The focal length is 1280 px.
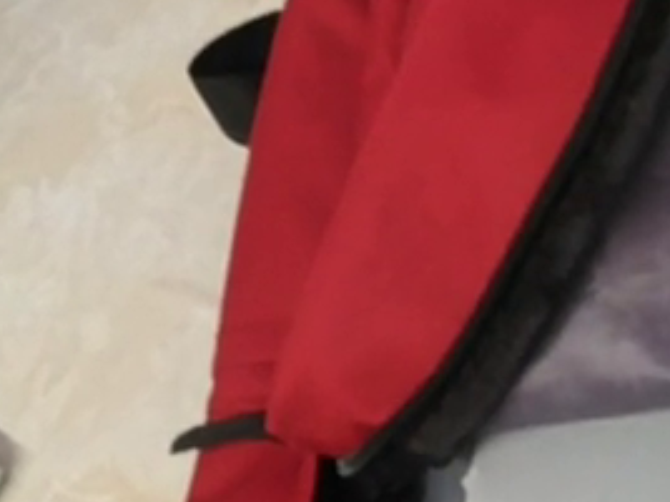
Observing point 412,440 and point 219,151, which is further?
point 219,151

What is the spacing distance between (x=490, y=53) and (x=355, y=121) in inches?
4.23

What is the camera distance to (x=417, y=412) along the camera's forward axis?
0.785ft

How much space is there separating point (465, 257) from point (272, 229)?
0.378 ft

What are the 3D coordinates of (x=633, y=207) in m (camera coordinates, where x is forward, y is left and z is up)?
(0.224, -0.053, 0.008)

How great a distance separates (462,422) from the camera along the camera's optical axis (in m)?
0.240

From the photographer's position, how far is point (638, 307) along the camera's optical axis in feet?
0.732

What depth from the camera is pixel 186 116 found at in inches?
17.43

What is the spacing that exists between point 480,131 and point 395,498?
0.368 ft

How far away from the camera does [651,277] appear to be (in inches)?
8.74

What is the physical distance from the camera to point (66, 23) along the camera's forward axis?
0.516 meters

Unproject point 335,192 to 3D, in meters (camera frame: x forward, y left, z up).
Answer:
(0.332, 0.000, 0.015)

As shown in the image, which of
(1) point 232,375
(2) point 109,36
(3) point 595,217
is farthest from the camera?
(2) point 109,36

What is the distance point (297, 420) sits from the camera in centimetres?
25.4

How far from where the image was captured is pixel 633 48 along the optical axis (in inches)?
8.58

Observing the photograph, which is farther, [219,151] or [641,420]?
[219,151]

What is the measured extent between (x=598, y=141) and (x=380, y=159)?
4.3cm

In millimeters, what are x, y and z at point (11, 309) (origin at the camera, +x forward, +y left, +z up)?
(444, 113, -20)

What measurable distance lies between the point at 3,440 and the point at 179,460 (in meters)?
0.079

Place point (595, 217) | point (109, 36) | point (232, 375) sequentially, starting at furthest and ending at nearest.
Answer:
point (109, 36) → point (232, 375) → point (595, 217)

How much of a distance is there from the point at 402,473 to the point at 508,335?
0.043 m

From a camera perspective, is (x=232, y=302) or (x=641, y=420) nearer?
(x=641, y=420)

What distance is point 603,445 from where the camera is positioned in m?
0.234
